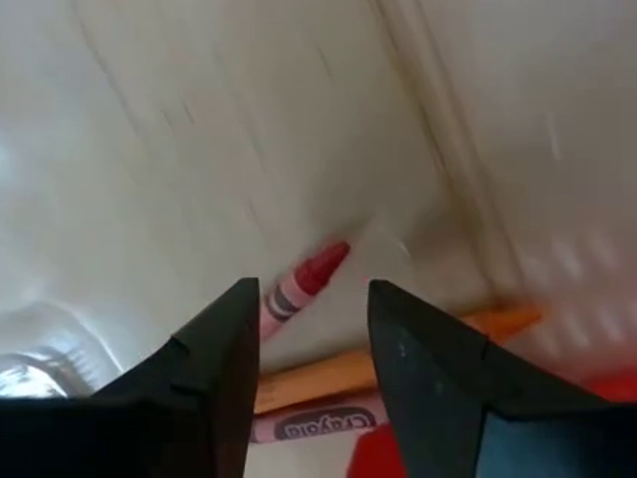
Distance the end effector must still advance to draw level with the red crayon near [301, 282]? roughly 0.2 inches
